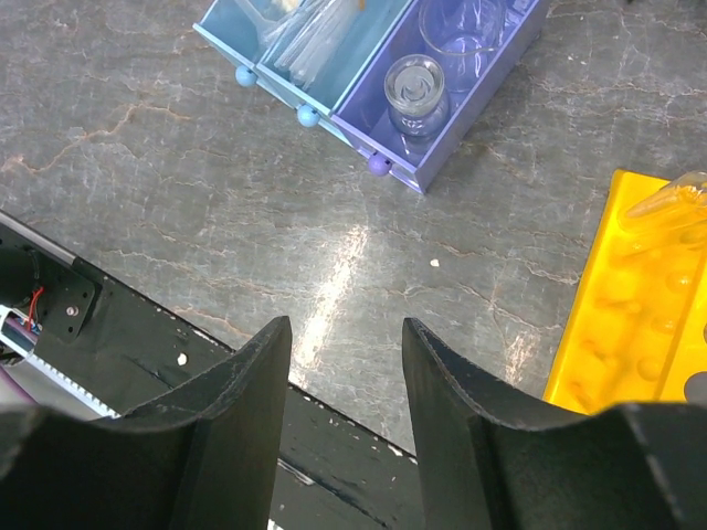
Which of these two is further from the camera: the spot at (313, 484), the spot at (440, 69)?
the spot at (313, 484)

Which is closer to the camera if you compare the spot at (608, 72) and the spot at (154, 442)?
the spot at (154, 442)

What's the camera depth reading for the spot at (137, 70), in inches?
approximately 18.1 in

